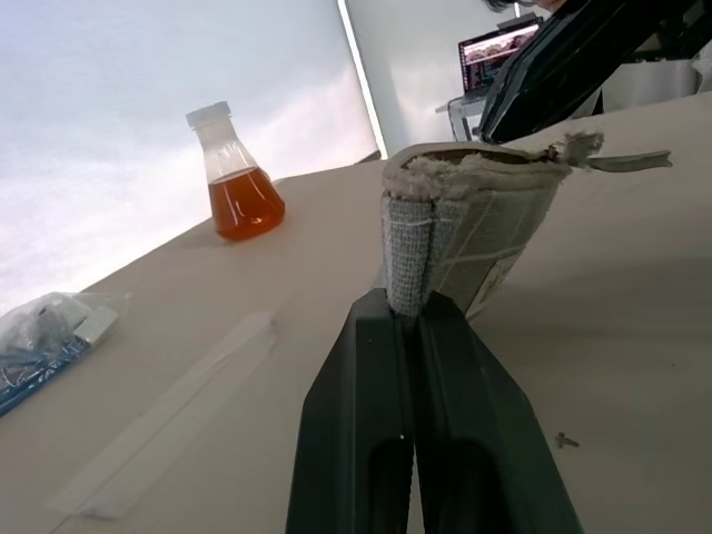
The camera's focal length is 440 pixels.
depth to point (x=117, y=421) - 273 millimeters
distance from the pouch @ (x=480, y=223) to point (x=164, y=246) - 657 millimeters
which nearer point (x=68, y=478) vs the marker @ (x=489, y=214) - not in this picture
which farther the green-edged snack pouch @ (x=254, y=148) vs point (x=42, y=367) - not visible
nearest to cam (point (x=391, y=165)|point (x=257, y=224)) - point (x=391, y=165)
